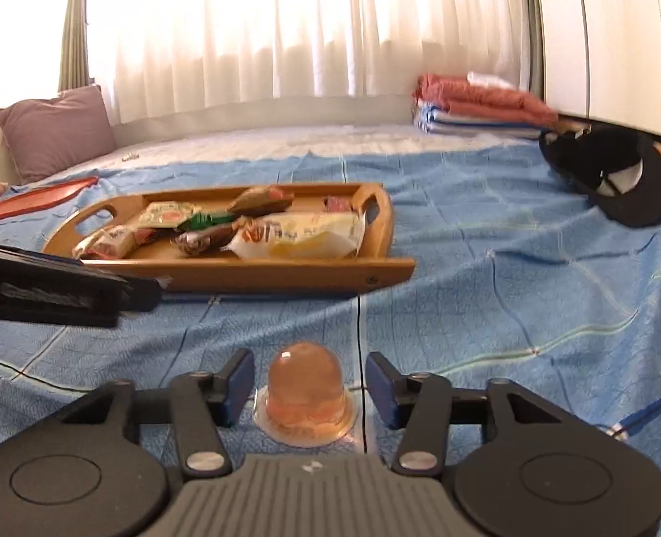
camera-to-tray @ <269, 270> distance (inches): 10.2
camera-to-orange jelly cup @ <306, 397> distance (inches): 5.0
camera-to-pixel <521, 100> distance (inches): 45.9
camera-to-pixel <238, 226> distance (inches): 12.6
